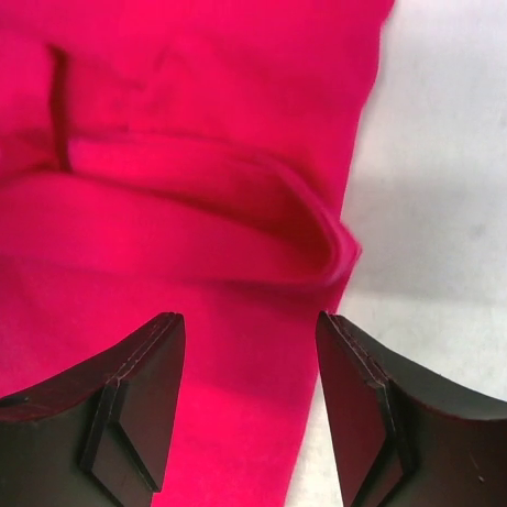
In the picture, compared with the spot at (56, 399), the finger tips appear higher.
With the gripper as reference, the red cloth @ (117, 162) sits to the left.
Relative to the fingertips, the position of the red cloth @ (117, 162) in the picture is higher.
